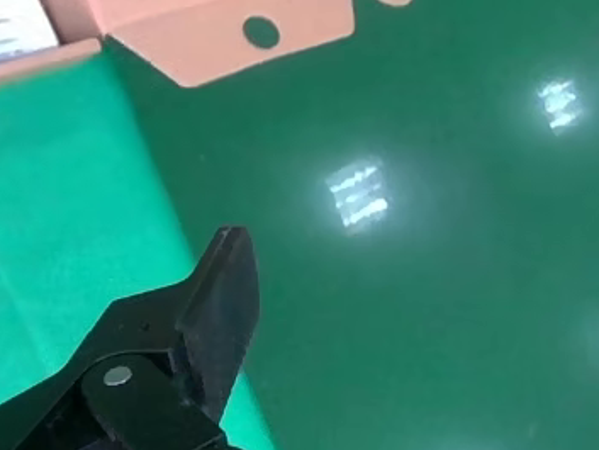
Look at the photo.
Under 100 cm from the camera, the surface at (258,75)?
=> yes
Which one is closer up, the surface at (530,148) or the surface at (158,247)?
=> surface at (158,247)
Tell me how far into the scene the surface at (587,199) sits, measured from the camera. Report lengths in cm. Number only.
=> 71.7
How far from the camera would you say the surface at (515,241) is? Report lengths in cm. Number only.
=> 66.1
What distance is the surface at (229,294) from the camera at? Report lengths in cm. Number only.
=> 13.5
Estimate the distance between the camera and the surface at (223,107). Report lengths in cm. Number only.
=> 52.4
